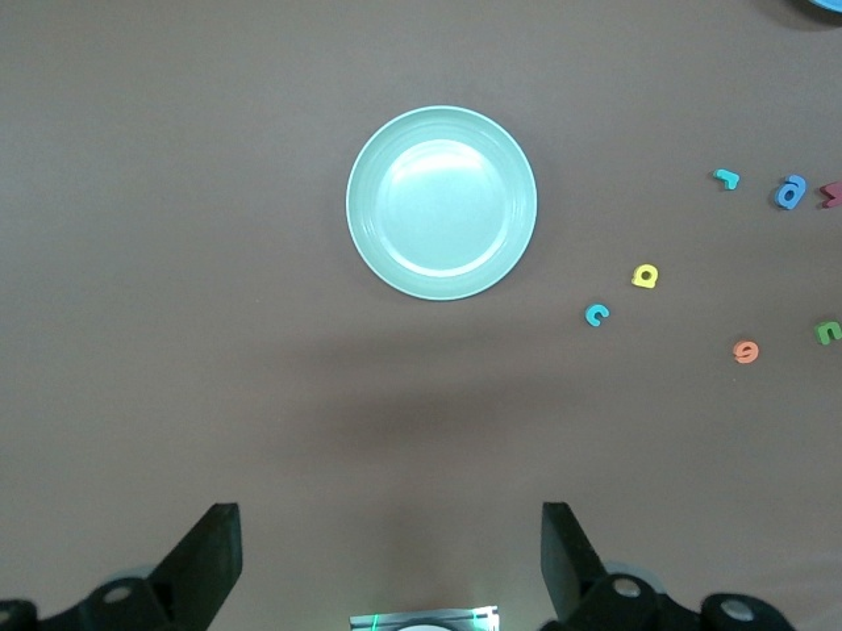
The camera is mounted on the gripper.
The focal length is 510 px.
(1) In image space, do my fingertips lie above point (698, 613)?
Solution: Yes.
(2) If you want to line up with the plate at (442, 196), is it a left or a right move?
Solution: Right, judging by the image.
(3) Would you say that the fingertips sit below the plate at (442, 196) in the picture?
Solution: Yes.
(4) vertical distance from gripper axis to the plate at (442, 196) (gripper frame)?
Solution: Nudge it 16.1 centimeters up.
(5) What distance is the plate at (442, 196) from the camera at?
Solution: Approximately 54.2 centimeters.
